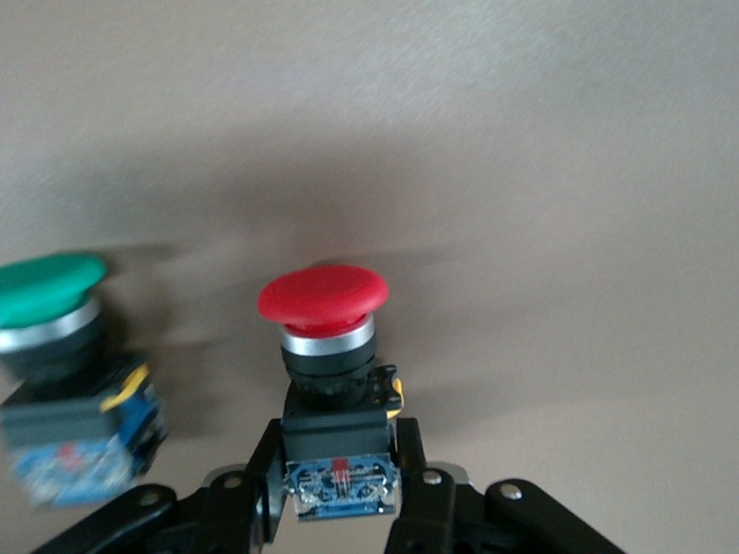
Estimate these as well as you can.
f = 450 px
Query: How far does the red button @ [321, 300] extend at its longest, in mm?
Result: 38 millimeters
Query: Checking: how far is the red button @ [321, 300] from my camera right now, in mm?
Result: 129 millimeters
